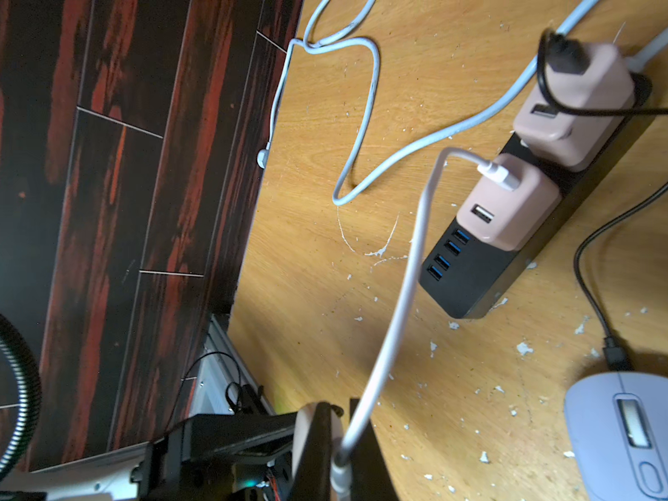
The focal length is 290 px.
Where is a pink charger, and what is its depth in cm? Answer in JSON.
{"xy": [510, 199], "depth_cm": 13.9}
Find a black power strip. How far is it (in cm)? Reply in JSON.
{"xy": [480, 273], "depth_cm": 18.5}
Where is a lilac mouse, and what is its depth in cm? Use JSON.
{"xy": [646, 441], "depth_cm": 12.8}
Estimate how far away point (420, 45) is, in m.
0.283
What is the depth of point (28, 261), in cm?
43.0
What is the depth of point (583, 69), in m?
0.120
